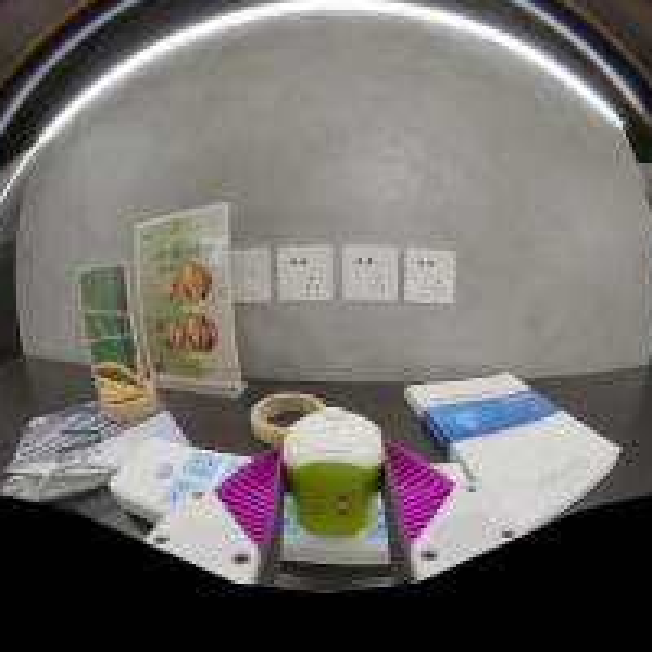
> I want to know how far pixel (383, 343) is from the camera.
approximately 47.7cm
> Looking at this photo, would you say pixel (356, 549) is nearer to the camera than pixel (431, 197)?
yes
> Which is closest to the camera between pixel (301, 562) and pixel (109, 281)?
pixel (301, 562)
> In the actual world, pixel (301, 562) is how far from pixel (356, 549)?
approximately 5.0cm
> Can you tell how far pixel (549, 317) is from the camera?
approximately 43.9cm
> Depth reading at pixel (542, 229)?
approximately 40.5cm
